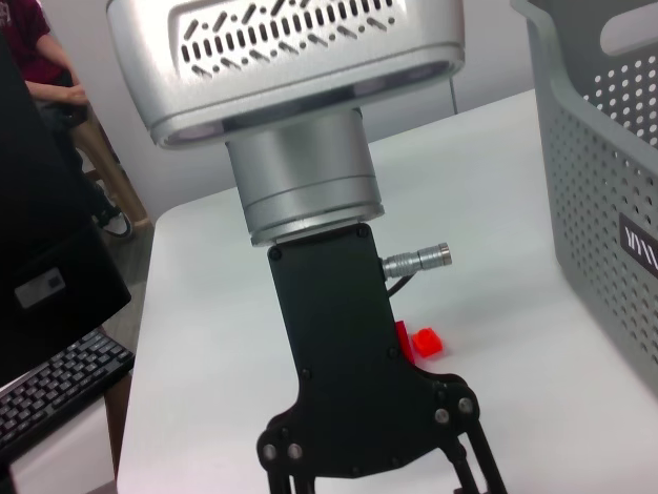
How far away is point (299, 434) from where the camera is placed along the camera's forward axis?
24.3cm

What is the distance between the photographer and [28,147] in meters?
0.66

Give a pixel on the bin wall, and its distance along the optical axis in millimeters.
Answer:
(604,204), 325 millimeters

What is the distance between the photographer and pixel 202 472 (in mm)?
404

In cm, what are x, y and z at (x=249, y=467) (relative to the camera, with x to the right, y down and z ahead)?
(-4.9, 13.6, 39.6)

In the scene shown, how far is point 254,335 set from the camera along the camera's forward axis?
1.640 feet

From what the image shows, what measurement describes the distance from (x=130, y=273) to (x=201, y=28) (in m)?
2.21

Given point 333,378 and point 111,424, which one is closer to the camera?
point 333,378

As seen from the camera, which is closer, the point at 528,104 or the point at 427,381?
the point at 427,381

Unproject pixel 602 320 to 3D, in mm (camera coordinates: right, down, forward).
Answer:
(166, 44, 386)

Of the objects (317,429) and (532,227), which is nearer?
(317,429)

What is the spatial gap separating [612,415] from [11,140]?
587 millimetres

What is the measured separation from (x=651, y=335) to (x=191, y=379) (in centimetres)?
31.3

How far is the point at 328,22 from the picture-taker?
0.19m

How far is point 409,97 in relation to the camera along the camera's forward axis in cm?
74.9

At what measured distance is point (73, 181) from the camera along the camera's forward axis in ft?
2.33

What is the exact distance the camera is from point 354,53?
0.19m

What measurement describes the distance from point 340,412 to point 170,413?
0.825ft
